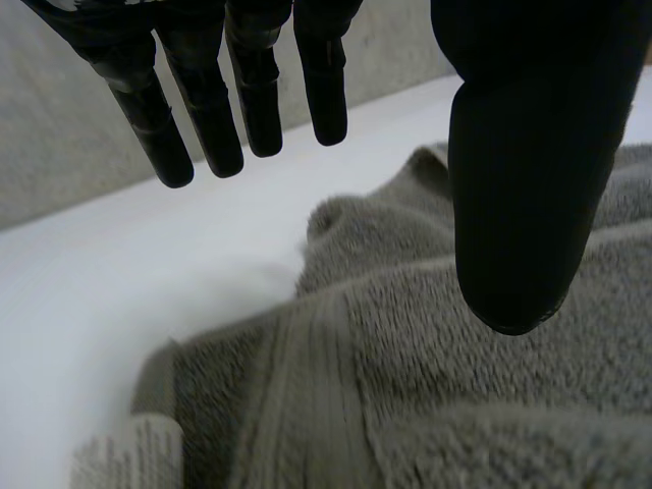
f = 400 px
how much farther the point at 364,33 is than the point at 51,337: 44 centimetres.
depth reading for the point at 165,317: 28 centimetres.
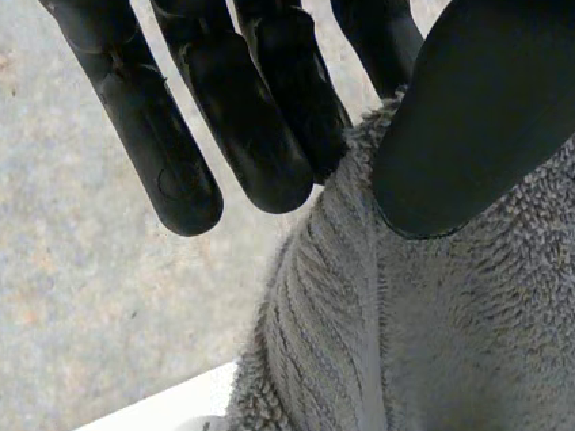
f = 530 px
depth reading for the point at 242,301: 68 centimetres.
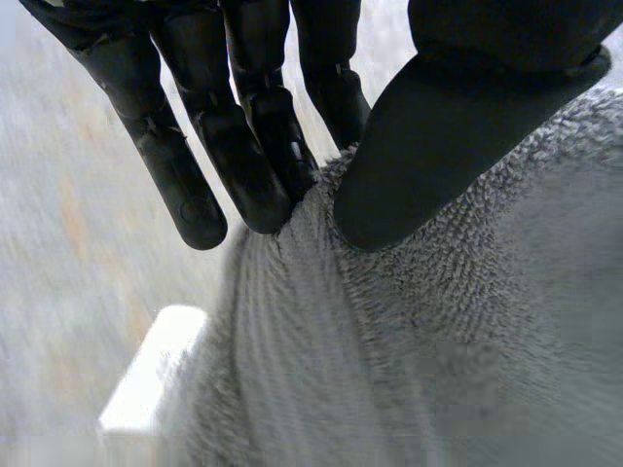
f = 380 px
depth reading for the point at 38,434: 41 centimetres.
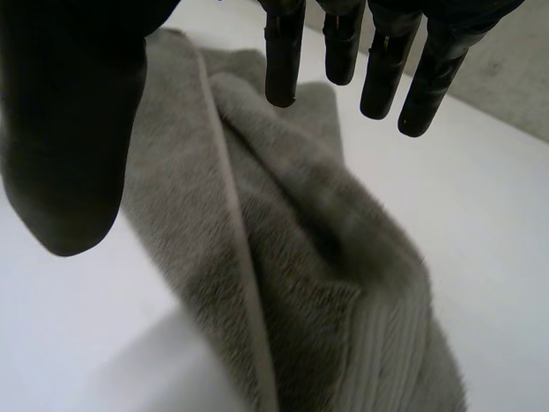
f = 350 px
depth reading for the point at 545,97: 60 centimetres.
